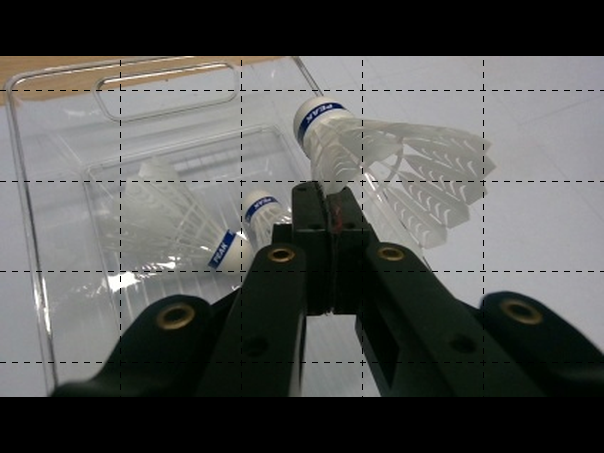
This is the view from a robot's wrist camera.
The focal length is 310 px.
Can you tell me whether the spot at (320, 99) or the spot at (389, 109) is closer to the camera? the spot at (320, 99)
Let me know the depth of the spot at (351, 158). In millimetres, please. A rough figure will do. 105 millimeters
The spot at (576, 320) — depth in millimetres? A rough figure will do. 241 millimeters
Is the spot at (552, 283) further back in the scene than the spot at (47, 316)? yes
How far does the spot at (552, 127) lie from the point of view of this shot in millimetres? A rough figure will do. 335 millimeters
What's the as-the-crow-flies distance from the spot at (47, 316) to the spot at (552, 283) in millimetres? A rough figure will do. 361 millimeters
